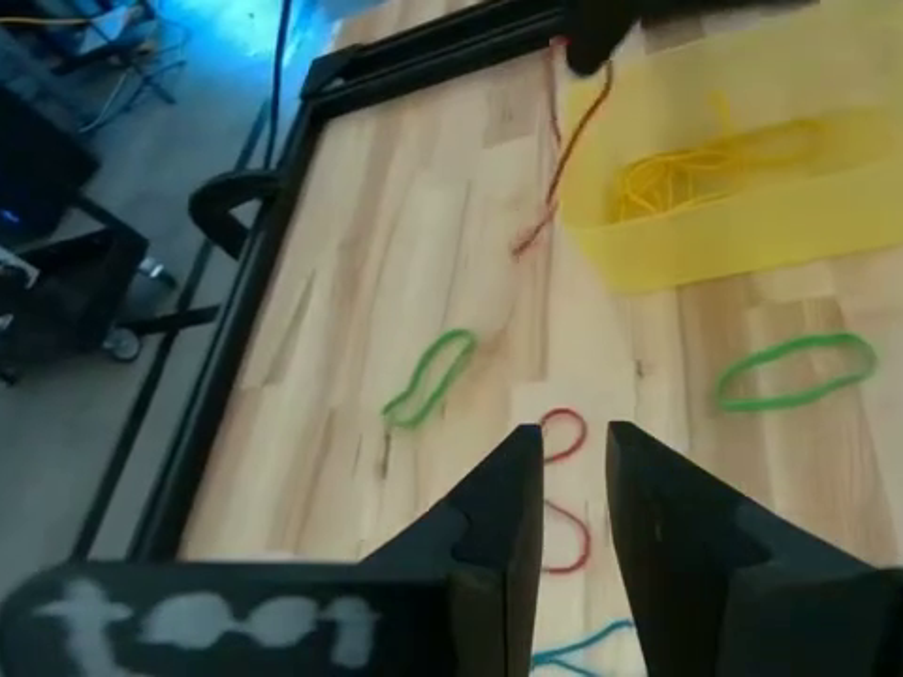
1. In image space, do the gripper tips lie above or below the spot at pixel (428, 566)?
above
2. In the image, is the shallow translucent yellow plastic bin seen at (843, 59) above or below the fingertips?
above
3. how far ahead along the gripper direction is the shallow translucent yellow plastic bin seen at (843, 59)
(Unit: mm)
279 mm
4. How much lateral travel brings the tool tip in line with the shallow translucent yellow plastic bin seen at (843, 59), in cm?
16.9 cm right
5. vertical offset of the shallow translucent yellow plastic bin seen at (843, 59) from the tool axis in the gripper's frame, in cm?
9.1 cm up
